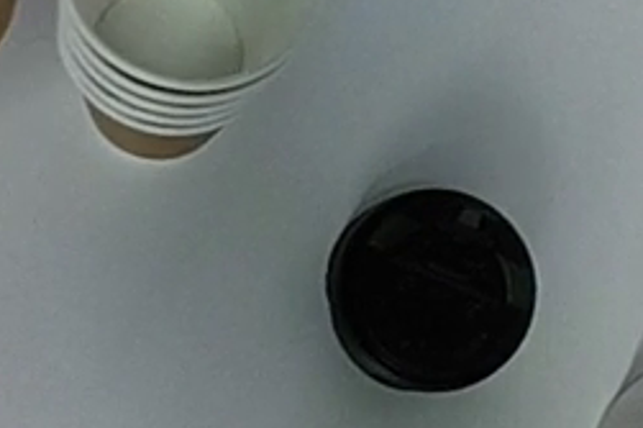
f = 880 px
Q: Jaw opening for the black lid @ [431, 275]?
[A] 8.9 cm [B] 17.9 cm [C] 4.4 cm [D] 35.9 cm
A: A
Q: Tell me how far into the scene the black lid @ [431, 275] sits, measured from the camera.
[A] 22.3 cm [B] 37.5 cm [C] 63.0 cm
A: B
